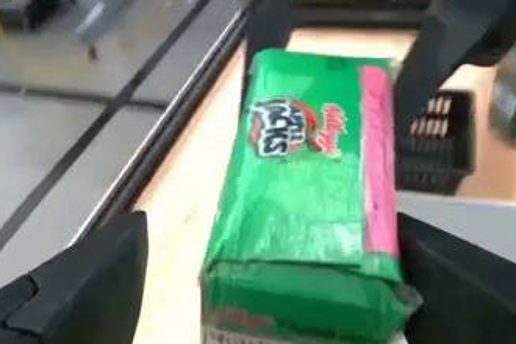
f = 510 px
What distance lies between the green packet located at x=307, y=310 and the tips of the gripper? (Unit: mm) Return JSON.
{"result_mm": 28}

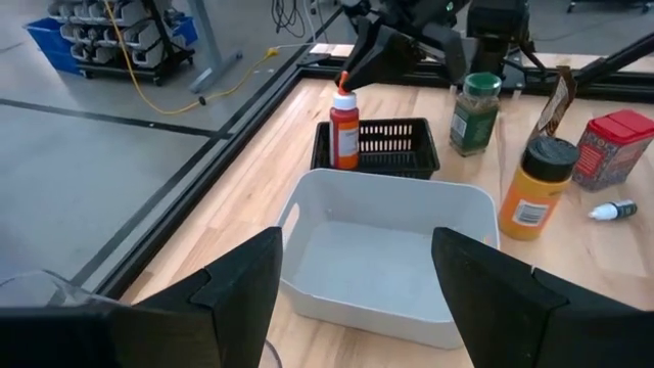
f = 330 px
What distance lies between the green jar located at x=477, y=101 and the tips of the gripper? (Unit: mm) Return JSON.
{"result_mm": 386}

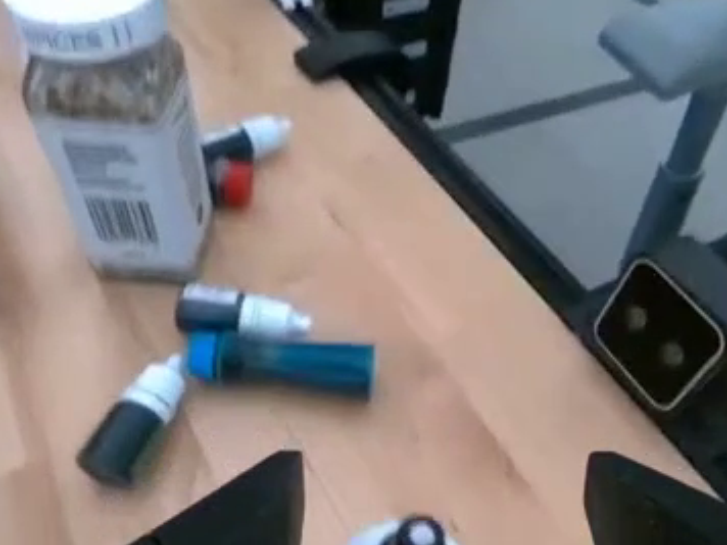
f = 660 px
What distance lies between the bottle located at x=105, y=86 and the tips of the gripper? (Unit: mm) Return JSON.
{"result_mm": 163}

